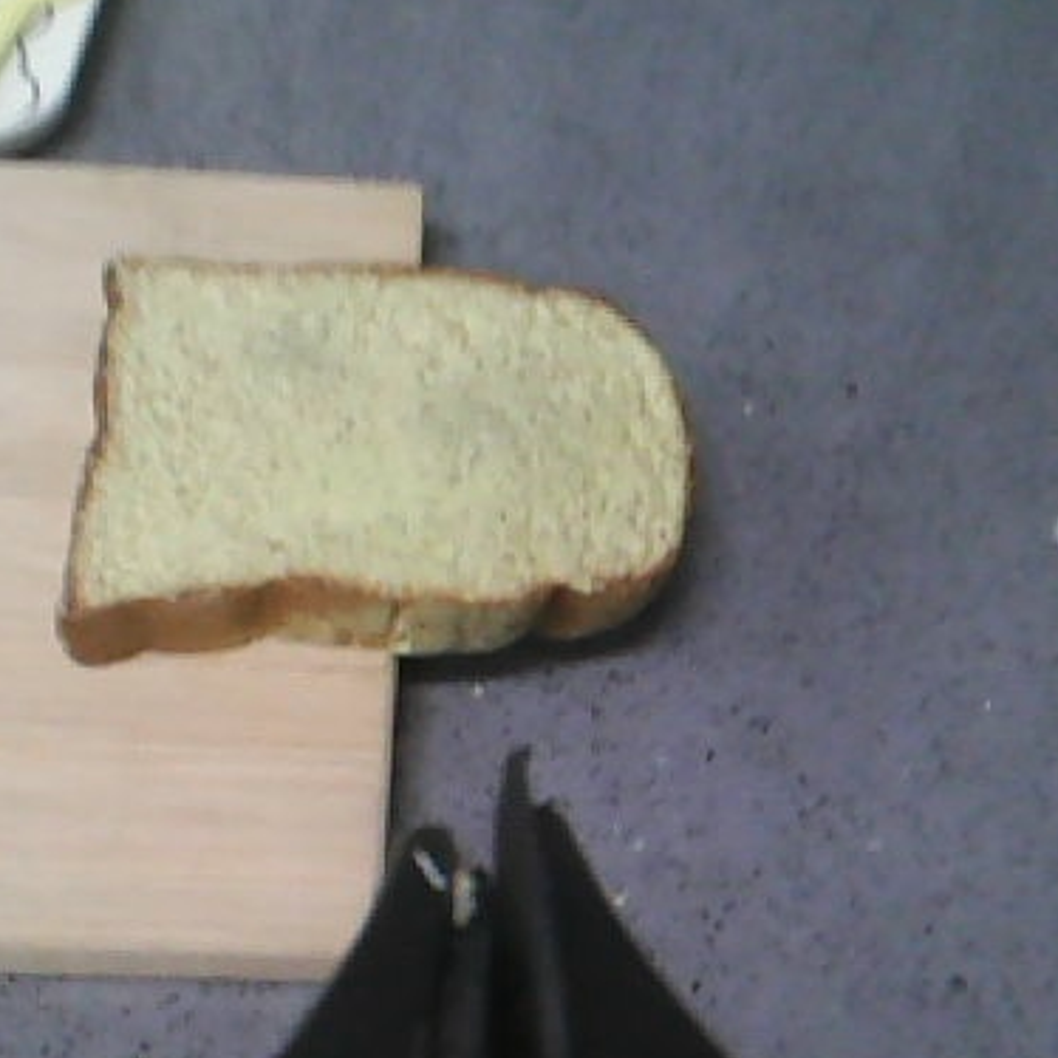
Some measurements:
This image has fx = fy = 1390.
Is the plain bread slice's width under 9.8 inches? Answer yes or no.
yes
